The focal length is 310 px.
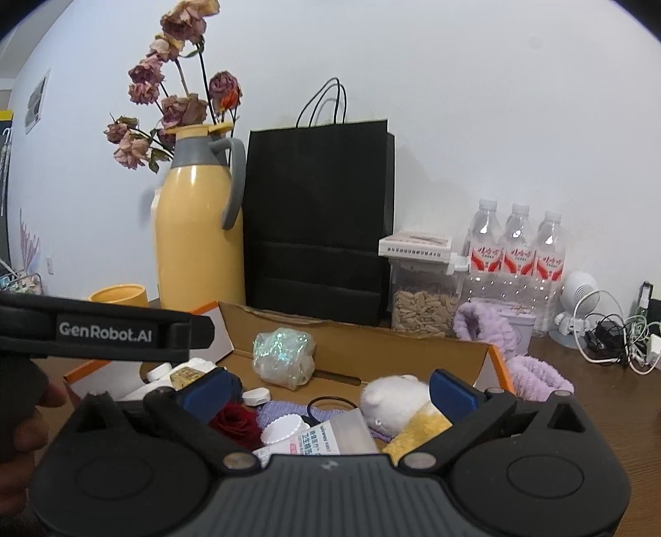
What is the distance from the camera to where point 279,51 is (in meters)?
0.512

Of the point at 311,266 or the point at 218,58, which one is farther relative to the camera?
the point at 218,58

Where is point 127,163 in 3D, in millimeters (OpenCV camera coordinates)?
(-378, -251, 438)

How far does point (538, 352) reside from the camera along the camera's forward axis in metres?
0.421

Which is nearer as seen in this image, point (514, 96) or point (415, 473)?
point (415, 473)

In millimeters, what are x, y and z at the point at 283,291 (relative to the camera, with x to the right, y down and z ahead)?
(-83, -12, 531)

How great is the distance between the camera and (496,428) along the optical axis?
2.81 inches

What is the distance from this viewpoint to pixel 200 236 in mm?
391

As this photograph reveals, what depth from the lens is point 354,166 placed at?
17.22 inches

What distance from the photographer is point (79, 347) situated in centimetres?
7.4

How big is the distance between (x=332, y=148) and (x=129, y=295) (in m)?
0.400

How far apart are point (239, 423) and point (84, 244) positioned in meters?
1.181

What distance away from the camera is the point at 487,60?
1.299 feet

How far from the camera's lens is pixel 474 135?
457 mm

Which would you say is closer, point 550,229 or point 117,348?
point 117,348

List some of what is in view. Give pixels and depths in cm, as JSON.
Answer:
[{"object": "white plush", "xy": [393, 401], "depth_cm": 23.9}, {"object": "box", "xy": [372, 343], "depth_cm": 32.5}, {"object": "labelled bottle", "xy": [326, 440], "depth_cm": 16.6}, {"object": "tan block", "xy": [186, 374], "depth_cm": 23.3}]

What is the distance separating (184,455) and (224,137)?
1.528 ft

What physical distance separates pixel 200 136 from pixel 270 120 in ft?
0.825
